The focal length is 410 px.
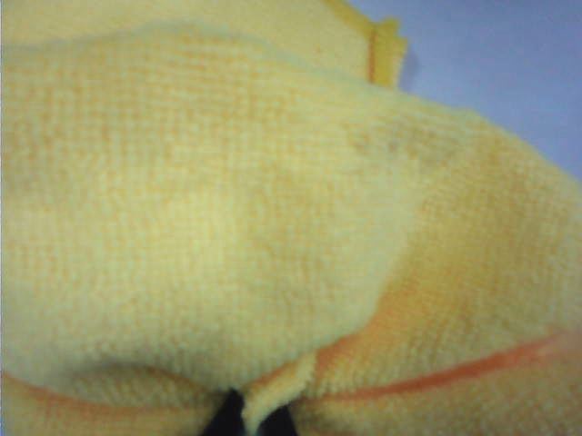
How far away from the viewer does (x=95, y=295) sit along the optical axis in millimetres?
77

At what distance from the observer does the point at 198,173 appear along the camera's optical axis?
0.278ft

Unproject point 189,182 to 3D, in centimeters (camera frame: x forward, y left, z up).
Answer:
(8.4, 2.2, 0.8)

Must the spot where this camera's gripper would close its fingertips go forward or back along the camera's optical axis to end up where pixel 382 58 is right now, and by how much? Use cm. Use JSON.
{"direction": "forward", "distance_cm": 3.0}

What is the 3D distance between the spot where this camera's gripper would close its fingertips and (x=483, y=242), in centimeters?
6.4

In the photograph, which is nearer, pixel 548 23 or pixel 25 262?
pixel 25 262

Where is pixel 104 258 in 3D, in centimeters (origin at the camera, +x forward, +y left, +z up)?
(7.9, 3.7, -0.7)

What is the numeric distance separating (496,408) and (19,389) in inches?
3.90

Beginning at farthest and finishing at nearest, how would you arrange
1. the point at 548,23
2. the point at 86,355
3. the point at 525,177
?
the point at 548,23, the point at 525,177, the point at 86,355

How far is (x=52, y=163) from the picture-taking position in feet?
0.253

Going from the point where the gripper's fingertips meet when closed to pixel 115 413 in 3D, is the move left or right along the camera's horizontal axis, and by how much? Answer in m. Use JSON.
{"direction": "left", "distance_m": 0.027}

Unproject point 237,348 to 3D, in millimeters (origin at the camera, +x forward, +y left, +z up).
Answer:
(83, 12, -26)

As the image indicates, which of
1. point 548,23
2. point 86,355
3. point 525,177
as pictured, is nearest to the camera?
point 86,355

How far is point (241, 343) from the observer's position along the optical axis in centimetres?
8.3

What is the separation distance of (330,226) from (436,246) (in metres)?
0.032

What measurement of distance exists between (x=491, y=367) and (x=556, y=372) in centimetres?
1.3

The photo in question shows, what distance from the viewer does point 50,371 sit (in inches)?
3.17

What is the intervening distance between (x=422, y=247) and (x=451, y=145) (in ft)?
0.085

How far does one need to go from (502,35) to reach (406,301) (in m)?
0.099

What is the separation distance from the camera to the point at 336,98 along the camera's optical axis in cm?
9.1

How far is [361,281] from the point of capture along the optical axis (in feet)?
0.307

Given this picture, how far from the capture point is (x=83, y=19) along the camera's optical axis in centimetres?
10.6

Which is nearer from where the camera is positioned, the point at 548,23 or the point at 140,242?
the point at 140,242

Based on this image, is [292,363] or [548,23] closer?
[292,363]

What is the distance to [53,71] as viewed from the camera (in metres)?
0.075

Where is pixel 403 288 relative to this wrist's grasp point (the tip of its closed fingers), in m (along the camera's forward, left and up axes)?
(0.006, -0.035, 0.021)

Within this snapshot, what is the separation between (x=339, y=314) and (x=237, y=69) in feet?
0.183
